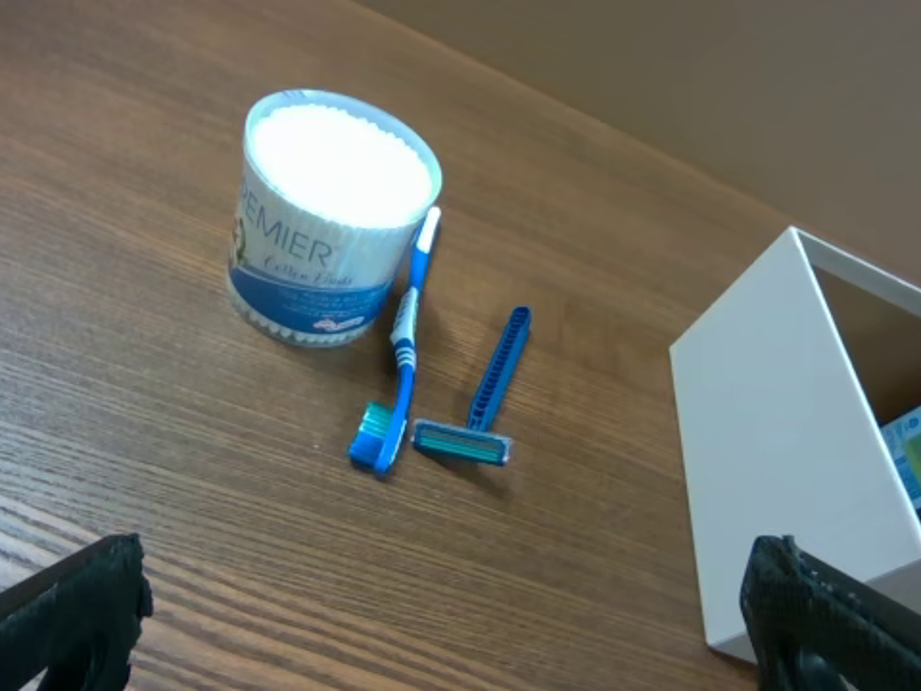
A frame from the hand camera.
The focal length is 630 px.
[request] Test item: indicate whether the round white-lidded jar at pixel (342, 173) is located left or right of the gripper.
[reply] Left
[request] Side of the toothbrush at pixel (380, 430) with respect to the end effector: left or right?
[reply] Left
[request] How far in front of the tool tip does the toothbrush at pixel (380, 430) sit along the gripper's pointing direction, ignoring sideways offset?
[reply] Roughly 5.8 in
[request] Checking: how far is the round white-lidded jar at pixel (342, 173) from my camera right now?
[reply] Roughly 9.7 in
